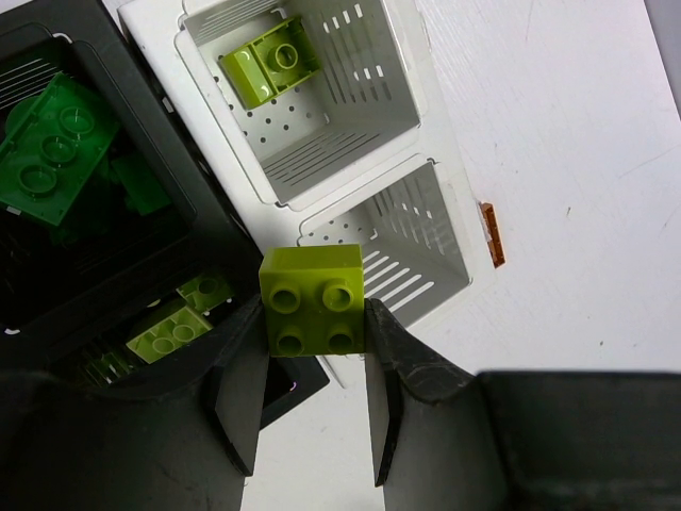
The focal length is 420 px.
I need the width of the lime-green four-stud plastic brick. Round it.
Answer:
0.03 m.
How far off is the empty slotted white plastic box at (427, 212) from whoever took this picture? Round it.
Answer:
0.23 m.
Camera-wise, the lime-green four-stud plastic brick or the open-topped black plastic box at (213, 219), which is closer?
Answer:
The lime-green four-stud plastic brick.
